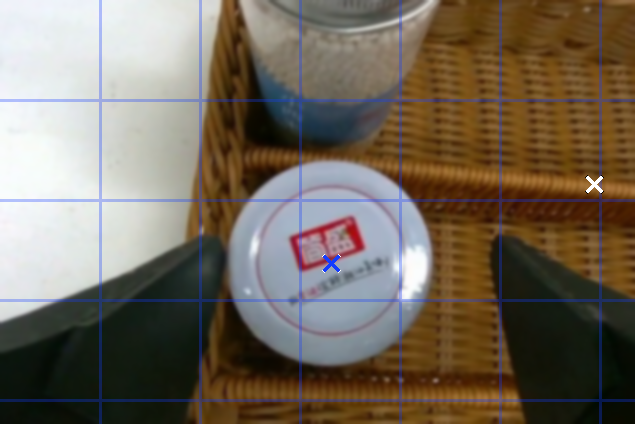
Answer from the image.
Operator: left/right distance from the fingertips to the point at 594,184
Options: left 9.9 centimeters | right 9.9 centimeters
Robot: right 9.9 centimeters
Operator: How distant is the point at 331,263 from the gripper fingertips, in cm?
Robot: 1.0 centimeters
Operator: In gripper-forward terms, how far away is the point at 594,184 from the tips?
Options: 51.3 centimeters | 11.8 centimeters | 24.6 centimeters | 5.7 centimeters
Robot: 5.7 centimeters
